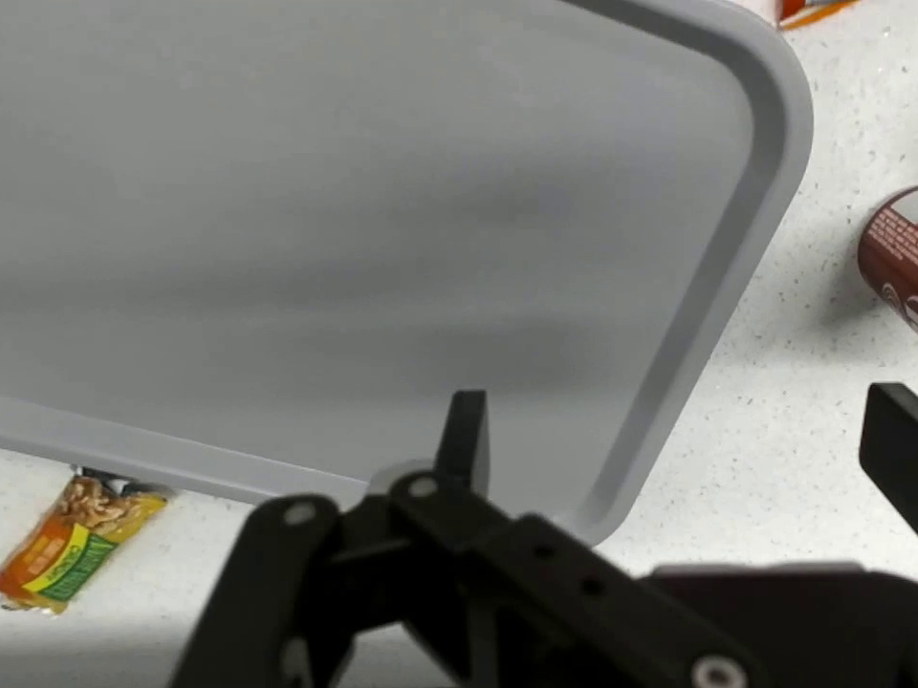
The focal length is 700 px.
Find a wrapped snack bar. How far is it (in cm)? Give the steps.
Location: (69, 545)
Edge pixels: (44, 517), (102, 566)
Size in pixels = √((102 - 44)² + (566 - 517)²) = 76 px
Actual size ≈ 4.0 cm
Distance from the camera = focal length · actual size / size in pixels = 700 · 4.0 / 76 = 36.8 cm
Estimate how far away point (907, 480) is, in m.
0.142
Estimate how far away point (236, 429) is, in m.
0.373
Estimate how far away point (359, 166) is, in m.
0.305
